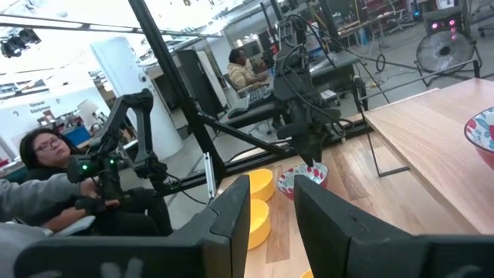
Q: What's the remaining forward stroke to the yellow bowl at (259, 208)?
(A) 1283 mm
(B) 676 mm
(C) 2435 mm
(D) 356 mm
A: D
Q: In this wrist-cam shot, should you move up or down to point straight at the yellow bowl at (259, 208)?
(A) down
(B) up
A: A
